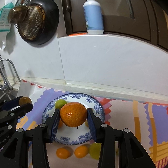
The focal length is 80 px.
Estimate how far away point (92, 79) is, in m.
0.303
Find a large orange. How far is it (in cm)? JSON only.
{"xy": [73, 114], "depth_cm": 9.8}
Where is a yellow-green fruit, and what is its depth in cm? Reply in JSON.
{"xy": [94, 150], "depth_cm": 13.7}
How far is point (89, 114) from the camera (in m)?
0.098
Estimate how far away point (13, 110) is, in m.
0.105
